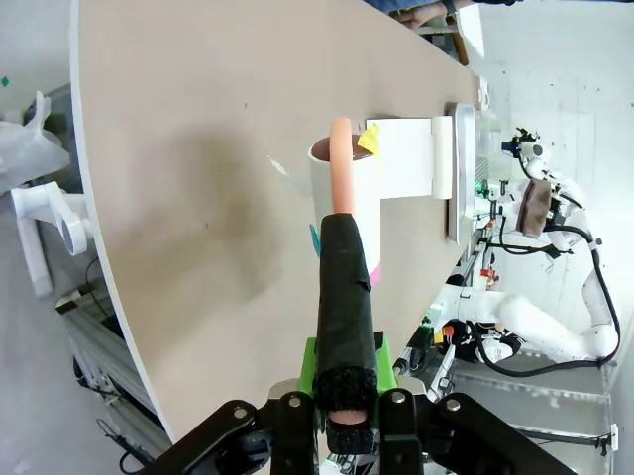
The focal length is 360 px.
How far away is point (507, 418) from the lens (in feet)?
9.769

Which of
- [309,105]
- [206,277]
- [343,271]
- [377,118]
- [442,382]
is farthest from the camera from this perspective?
[442,382]

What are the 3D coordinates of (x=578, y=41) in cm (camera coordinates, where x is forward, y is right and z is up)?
(244.5, 257.1, 198.6)

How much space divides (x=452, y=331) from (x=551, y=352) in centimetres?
42.5

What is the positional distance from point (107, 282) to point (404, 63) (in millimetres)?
538

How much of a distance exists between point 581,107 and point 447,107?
313.0 cm

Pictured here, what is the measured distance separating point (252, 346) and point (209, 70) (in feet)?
0.734

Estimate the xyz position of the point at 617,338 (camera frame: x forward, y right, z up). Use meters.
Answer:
(0.817, 0.949, -0.303)

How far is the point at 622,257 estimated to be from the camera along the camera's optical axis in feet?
9.128

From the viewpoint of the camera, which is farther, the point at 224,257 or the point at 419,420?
the point at 224,257

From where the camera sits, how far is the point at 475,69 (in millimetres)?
3143

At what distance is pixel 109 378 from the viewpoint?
89.0cm

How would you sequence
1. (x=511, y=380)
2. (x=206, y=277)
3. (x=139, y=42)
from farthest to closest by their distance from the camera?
(x=511, y=380), (x=206, y=277), (x=139, y=42)

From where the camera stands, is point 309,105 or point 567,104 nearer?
point 309,105

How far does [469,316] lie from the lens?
3.579 ft

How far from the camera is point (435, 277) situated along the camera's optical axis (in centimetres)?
80.9

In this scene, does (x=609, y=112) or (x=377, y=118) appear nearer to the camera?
(x=377, y=118)

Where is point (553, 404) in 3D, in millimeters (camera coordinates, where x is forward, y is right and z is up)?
(2941, 2497, -1704)

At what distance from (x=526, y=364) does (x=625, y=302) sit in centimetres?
141.5

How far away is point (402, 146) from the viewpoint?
436mm

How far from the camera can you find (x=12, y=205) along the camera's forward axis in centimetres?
71.5

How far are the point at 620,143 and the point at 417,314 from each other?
3.498 metres

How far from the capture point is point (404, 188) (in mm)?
453
